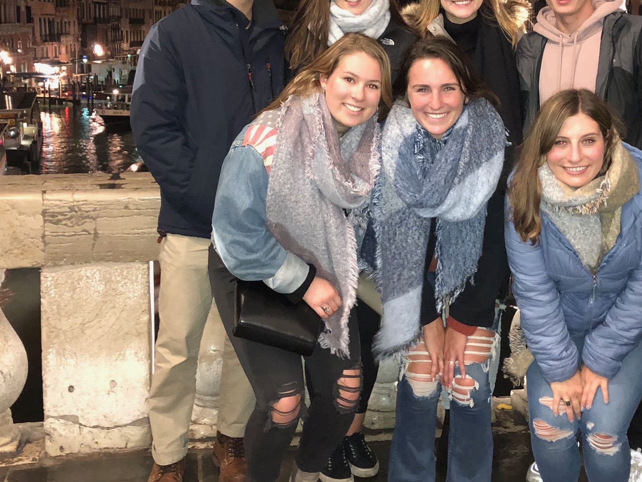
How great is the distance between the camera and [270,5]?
10.7 feet

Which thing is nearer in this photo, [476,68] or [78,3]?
[476,68]

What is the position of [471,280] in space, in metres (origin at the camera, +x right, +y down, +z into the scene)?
(0.50, 0.13, 3.01)

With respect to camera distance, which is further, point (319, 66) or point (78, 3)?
point (78, 3)

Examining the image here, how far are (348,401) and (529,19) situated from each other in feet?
5.33

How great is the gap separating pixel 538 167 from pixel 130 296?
62.3 inches

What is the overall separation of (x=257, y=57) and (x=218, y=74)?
177 mm

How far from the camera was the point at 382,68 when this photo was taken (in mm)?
2898

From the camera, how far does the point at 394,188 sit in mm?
2931

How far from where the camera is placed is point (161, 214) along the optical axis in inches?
127

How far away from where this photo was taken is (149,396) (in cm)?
330

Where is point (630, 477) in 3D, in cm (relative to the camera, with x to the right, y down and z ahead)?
(105, 80, 308)

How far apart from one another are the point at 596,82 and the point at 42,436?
96.1 inches

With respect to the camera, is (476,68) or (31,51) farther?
(31,51)

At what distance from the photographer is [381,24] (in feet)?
10.6

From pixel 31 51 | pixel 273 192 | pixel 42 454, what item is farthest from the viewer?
pixel 31 51

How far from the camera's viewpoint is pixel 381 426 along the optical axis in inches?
147

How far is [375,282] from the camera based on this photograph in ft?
10.0

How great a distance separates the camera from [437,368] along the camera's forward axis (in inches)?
123

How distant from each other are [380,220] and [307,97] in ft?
1.52

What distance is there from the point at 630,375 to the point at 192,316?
1.50 metres

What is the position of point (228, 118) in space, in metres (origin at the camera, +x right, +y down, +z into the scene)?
(-0.32, -0.43, 3.17)

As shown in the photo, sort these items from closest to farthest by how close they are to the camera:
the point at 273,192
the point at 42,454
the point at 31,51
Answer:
the point at 273,192 → the point at 42,454 → the point at 31,51
